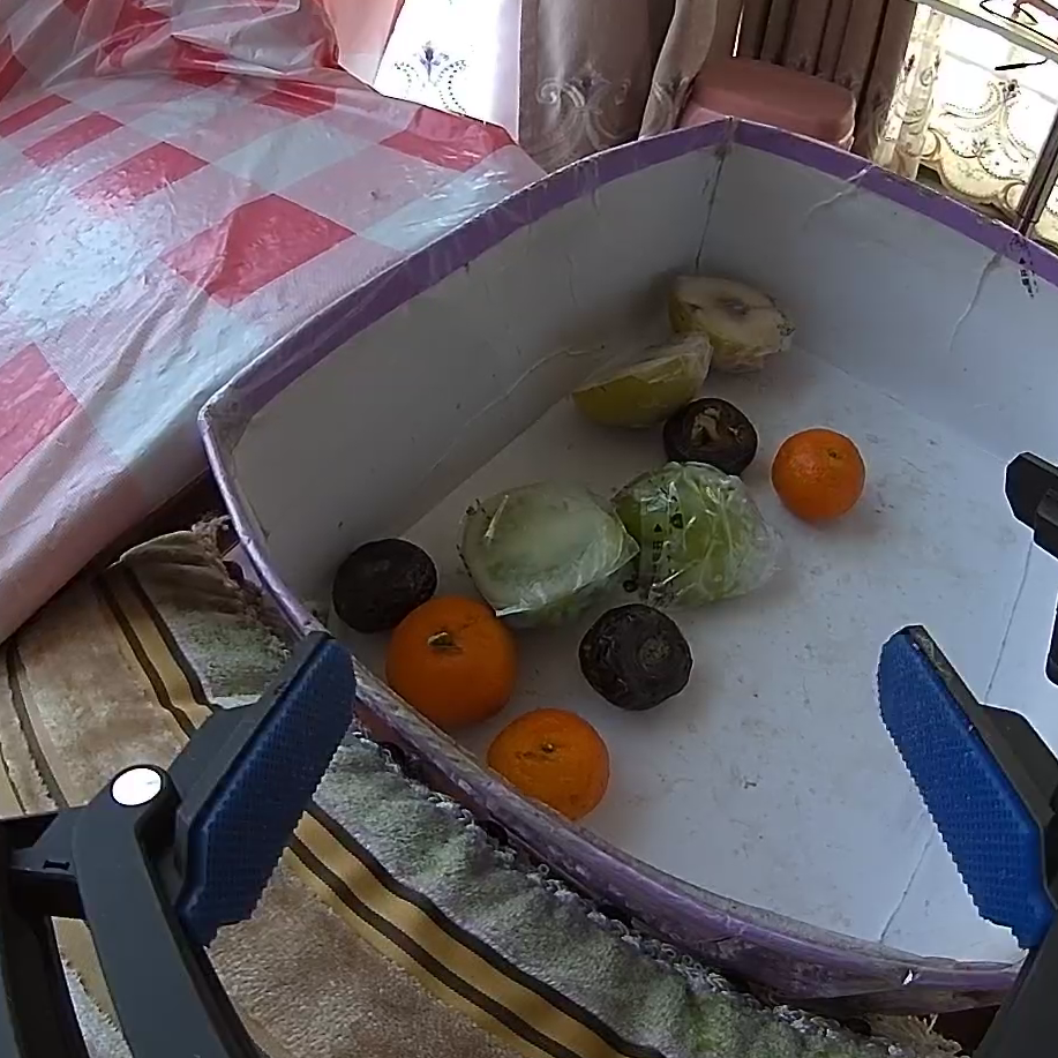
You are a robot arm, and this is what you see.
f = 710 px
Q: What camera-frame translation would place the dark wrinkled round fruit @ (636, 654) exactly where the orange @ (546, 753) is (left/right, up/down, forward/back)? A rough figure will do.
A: Left: 3 centimetres, then down: 2 centimetres, then back: 3 centimetres
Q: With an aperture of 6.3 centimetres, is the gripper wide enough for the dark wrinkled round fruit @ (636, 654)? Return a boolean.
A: True
